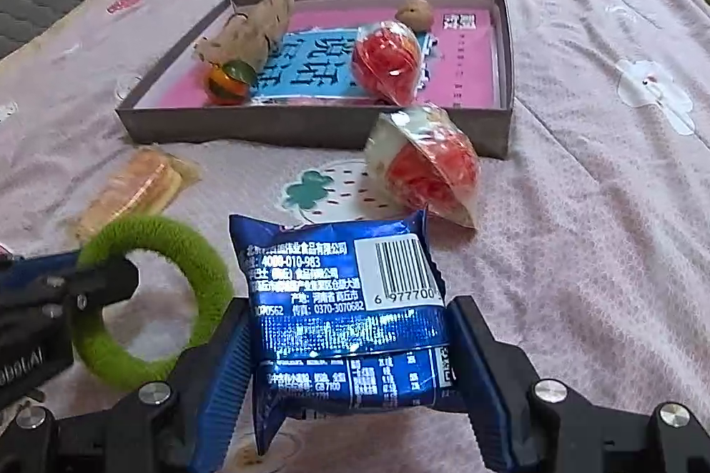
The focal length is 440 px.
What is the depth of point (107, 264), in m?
0.16
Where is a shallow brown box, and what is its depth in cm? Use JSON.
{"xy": [280, 124], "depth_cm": 28.7}
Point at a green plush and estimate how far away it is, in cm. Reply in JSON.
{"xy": [165, 237], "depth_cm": 16.6}
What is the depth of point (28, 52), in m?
0.58
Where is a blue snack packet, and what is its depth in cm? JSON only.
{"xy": [348, 308], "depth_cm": 10.8}
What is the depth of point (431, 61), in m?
0.34
